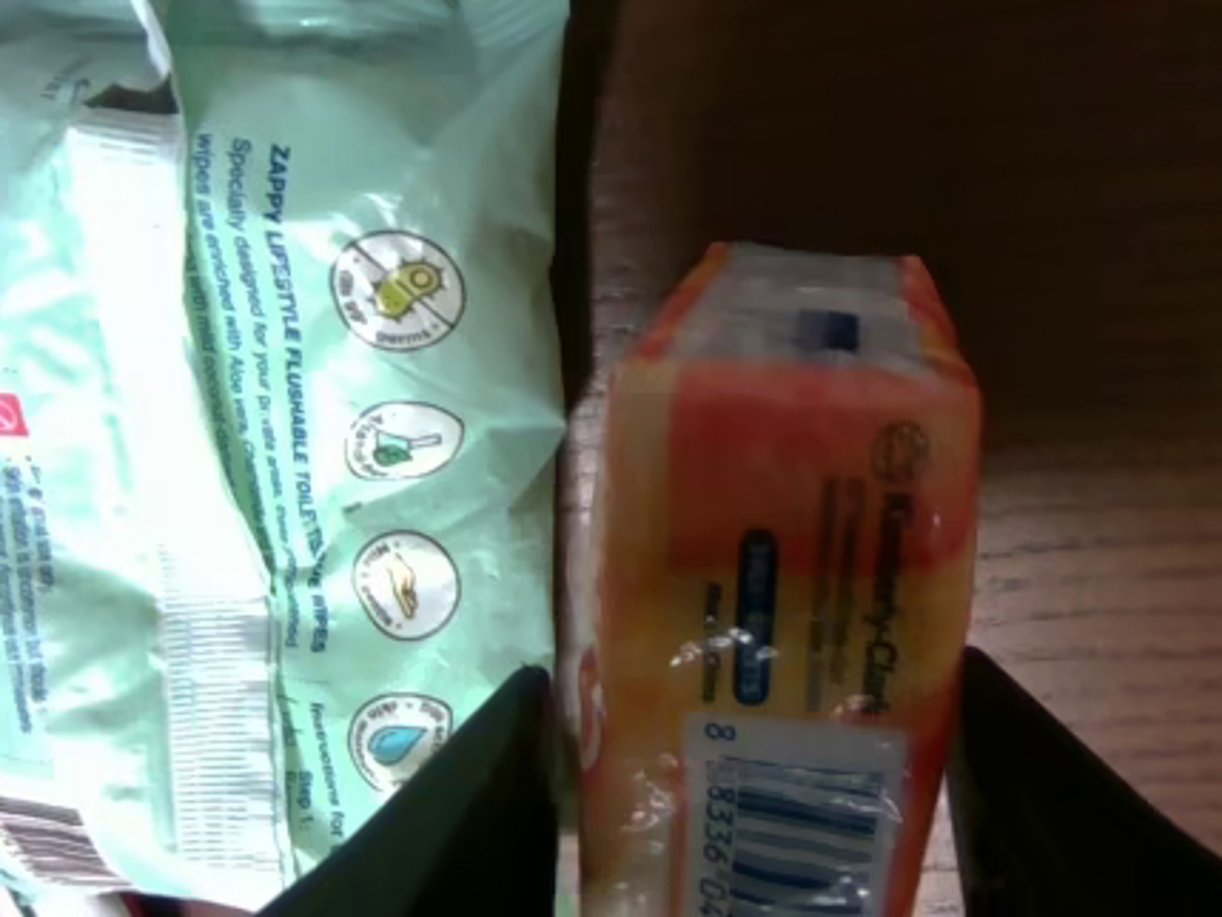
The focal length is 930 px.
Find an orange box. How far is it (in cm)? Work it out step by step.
Pixel: (773, 593)
Edge pixels: (584, 573), (970, 601)
Apparent size = sqrt((970 - 584)^2 + (601 - 573)^2) = 387 px
Actual size: about 2.7 cm
Distance from the camera = focal length * actual size / apparent size = 930 * 2.7 / 387 = 6.5 cm
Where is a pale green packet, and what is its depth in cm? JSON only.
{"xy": [368, 78], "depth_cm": 8.8}
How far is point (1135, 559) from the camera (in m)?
0.116
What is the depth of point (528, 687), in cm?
8.6
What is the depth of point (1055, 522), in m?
0.115
